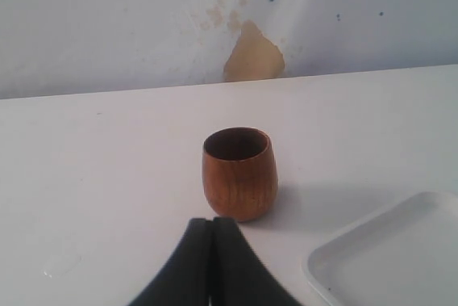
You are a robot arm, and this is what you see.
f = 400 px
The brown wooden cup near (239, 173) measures 71 millimeters across.
